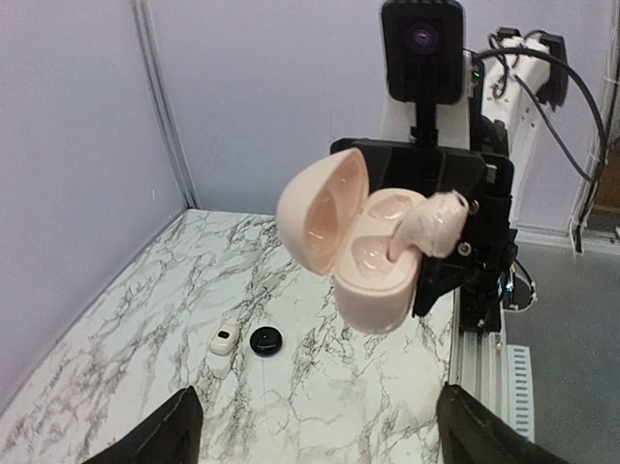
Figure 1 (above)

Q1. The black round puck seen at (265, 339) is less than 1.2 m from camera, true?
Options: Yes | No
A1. Yes

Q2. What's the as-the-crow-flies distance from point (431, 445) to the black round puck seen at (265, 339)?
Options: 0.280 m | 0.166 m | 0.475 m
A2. 0.280 m

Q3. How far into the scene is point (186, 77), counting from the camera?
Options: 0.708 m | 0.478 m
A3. 0.708 m

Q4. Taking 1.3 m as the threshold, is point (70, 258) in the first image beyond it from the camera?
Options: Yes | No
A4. No

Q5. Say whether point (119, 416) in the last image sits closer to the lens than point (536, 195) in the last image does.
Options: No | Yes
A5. Yes

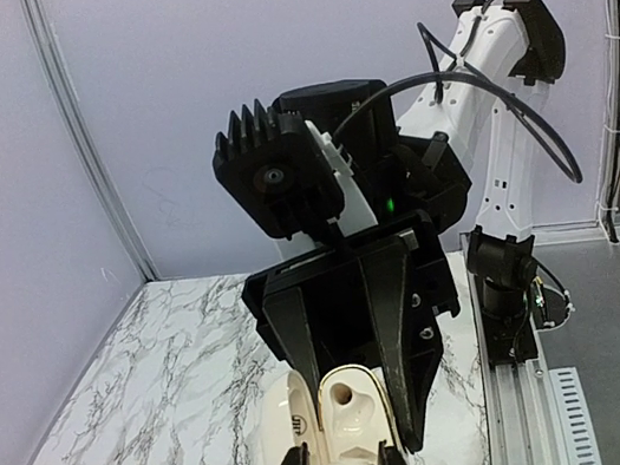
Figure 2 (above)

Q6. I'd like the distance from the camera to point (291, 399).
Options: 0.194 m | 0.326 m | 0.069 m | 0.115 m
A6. 0.115 m

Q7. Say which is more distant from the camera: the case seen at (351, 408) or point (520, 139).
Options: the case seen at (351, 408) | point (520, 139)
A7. point (520, 139)

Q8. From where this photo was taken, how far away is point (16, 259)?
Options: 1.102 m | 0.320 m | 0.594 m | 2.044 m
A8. 0.594 m

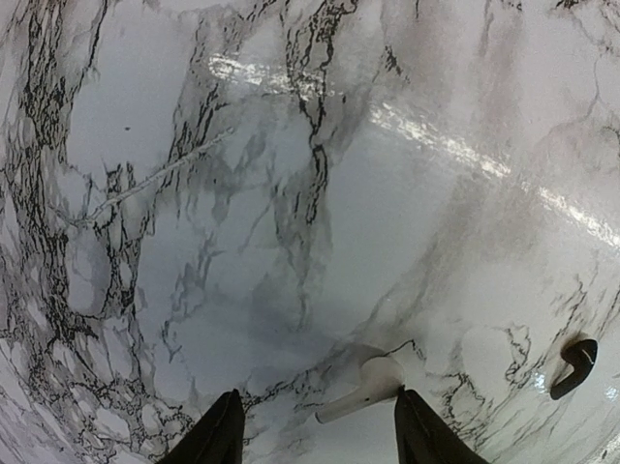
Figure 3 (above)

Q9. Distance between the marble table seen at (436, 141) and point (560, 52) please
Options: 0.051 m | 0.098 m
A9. 0.051 m

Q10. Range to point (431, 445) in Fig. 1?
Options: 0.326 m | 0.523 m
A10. 0.326 m

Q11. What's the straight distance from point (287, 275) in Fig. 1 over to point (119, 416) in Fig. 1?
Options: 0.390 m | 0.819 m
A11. 0.390 m

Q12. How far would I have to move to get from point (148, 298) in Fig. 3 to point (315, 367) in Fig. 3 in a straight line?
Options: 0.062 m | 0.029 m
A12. 0.062 m

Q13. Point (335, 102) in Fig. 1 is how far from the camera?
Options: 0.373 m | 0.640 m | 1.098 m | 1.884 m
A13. 0.640 m

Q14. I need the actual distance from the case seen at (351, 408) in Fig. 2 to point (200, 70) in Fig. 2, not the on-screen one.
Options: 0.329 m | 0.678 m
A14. 0.678 m

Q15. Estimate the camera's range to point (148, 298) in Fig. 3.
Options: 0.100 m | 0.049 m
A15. 0.100 m

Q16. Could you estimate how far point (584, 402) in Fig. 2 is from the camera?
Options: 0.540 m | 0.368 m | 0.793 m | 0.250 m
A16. 0.368 m

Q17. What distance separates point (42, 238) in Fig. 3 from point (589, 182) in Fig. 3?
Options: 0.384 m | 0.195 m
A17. 0.195 m

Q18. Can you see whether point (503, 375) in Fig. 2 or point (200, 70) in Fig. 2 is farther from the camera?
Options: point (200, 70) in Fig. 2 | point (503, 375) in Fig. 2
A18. point (200, 70) in Fig. 2

